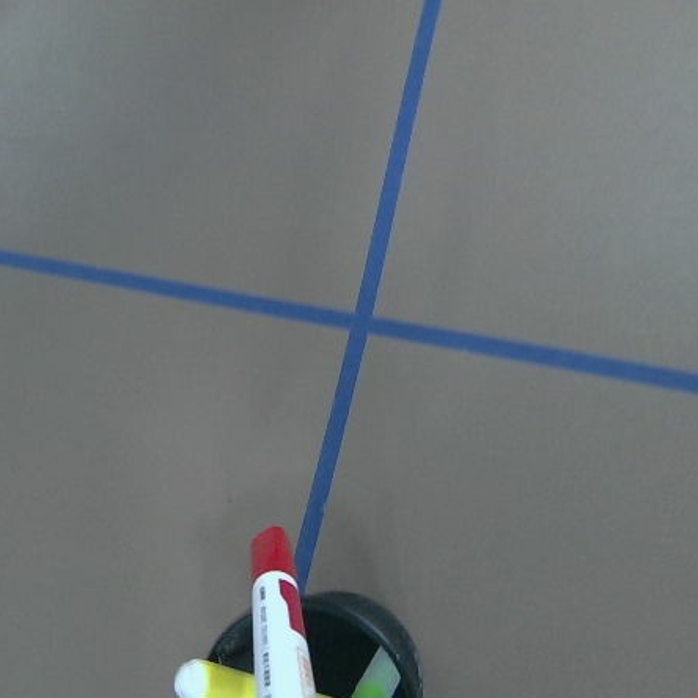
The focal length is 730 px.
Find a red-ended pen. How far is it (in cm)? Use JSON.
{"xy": [283, 672], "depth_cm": 19.5}
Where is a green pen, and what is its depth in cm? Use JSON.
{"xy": [378, 684], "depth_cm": 32.7}
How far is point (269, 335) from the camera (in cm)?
42.3
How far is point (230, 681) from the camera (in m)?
0.29
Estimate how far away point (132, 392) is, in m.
0.44
